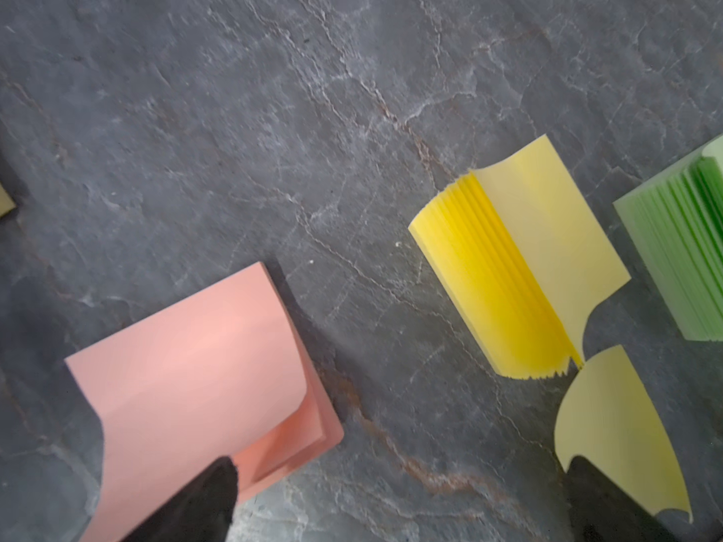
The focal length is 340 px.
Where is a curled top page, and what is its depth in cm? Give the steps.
Pixel: (509, 235)
Opposite edges: (471, 171), (583, 356)
Span in the image = sqrt((583 - 471)^2 + (356 - 171)^2) = 216 px
Real span: about 8.0 cm
Distance from the camera = focal length * real span / span in the image = 340 * 8.0 / 216 = 12.6 cm
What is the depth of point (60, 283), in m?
0.136
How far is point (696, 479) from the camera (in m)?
0.168
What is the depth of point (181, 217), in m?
0.144
